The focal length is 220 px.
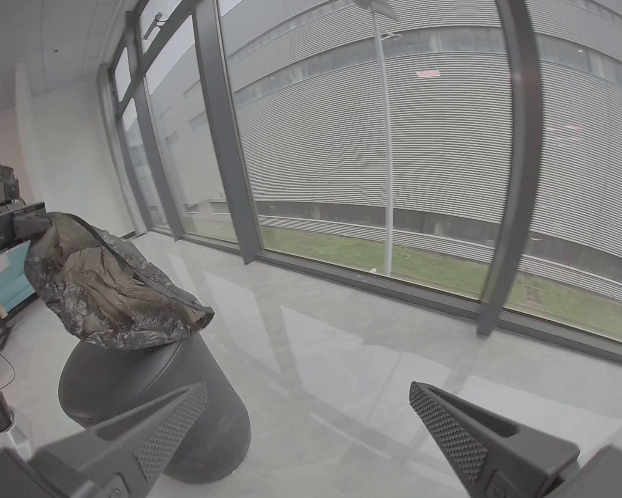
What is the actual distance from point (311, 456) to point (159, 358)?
19.45 inches

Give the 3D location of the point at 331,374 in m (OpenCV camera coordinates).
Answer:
(0.077, 0.439, 0.695)

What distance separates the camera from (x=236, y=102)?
3.929 feet

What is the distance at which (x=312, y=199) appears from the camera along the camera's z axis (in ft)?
3.945

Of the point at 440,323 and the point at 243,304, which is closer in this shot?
the point at 440,323

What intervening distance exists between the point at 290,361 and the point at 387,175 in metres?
0.861

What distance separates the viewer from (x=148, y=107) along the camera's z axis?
185.3cm

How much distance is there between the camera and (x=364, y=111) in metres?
0.840

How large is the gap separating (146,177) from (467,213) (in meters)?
3.522

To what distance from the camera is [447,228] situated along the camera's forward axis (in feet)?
2.739

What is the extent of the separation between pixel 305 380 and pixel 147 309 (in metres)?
0.575

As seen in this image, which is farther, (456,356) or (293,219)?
(293,219)

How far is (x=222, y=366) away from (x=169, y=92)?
2.245m

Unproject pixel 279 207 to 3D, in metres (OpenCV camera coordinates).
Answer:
(-0.193, -0.258, 1.365)

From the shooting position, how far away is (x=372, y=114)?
82.7cm

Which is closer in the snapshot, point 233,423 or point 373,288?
point 233,423

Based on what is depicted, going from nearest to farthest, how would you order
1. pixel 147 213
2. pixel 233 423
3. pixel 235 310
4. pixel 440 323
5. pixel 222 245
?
pixel 233 423 < pixel 440 323 < pixel 235 310 < pixel 222 245 < pixel 147 213

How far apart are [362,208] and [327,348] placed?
661 millimetres

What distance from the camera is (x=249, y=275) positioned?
139.9 cm

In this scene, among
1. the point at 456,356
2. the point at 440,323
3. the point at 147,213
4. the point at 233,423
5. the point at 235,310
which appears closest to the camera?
the point at 233,423

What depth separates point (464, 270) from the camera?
84.8cm

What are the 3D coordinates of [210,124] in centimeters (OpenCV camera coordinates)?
(-58.5, -75.7, 115.6)

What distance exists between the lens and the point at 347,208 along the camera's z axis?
1.099m
